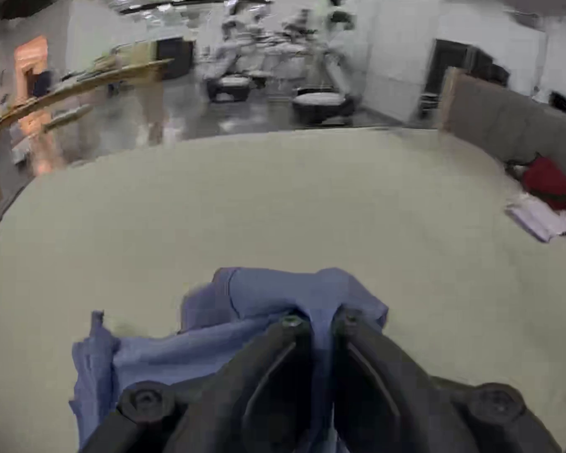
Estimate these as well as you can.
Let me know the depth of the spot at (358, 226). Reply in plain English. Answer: The camera sees the spot at (358, 226) at a depth of 0.440 m.
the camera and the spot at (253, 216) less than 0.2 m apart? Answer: no
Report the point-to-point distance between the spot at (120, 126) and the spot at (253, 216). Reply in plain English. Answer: The 3D distance between the spot at (120, 126) and the spot at (253, 216) comes to 3.419 m.
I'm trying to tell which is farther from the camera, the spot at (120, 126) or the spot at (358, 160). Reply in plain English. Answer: Comparing the spot at (358, 160) and the spot at (120, 126), the more distant object is the spot at (120, 126).
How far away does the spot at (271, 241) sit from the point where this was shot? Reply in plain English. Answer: The spot at (271, 241) sits 0.414 m from the camera.
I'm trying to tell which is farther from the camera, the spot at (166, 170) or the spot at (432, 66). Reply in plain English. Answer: Depth comparison of the spot at (166, 170) and the spot at (432, 66): the farther is the spot at (432, 66).
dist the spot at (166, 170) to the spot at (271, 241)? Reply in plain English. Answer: The spot at (271, 241) lies at a distance from the spot at (166, 170) of about 0.419 m.
